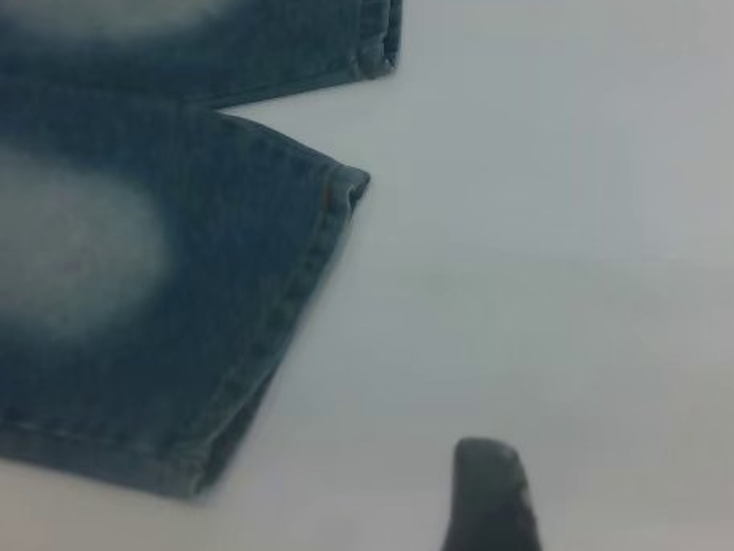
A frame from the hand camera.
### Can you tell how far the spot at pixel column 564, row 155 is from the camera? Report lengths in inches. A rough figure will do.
20

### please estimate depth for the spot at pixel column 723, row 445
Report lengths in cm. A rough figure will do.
41

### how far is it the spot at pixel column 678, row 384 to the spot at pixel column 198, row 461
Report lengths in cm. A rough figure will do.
21

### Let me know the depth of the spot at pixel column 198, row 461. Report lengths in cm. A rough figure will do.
43

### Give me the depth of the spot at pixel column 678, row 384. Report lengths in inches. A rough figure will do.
17

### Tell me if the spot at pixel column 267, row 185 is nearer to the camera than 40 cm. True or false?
false

